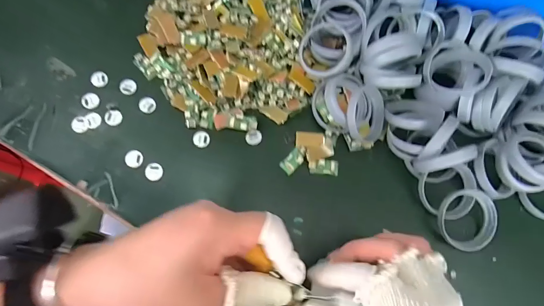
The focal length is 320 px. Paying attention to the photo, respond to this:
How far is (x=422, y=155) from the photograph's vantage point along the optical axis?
12.41 inches

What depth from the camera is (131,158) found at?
330 millimetres

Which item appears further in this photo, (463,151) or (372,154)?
(372,154)

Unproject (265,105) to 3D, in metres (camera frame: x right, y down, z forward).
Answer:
(-0.007, -0.052, 0.353)

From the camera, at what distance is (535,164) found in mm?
360

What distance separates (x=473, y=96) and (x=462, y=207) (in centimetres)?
11.6

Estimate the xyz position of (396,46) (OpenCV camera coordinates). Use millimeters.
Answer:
(127, -109, 326)

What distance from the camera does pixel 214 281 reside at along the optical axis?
0.194m

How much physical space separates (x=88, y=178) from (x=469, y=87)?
39.9cm

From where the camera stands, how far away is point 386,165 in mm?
355

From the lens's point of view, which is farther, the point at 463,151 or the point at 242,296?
the point at 463,151

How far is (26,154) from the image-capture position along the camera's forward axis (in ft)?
1.065

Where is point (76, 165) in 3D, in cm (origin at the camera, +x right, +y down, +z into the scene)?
(-19.7, 1.3, 32.4)

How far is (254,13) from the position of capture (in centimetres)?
38.8

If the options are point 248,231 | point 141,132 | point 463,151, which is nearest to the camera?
point 248,231

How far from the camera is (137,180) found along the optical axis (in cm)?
32.4

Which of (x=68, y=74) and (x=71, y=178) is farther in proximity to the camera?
(x=68, y=74)

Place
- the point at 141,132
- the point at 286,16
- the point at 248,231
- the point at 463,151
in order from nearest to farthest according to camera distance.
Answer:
the point at 248,231 → the point at 463,151 → the point at 141,132 → the point at 286,16

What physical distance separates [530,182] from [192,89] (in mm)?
363

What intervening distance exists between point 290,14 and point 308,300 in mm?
315

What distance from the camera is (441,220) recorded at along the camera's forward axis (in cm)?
31.5

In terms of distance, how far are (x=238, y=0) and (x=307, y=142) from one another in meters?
0.207

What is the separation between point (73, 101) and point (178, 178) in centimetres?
14.4
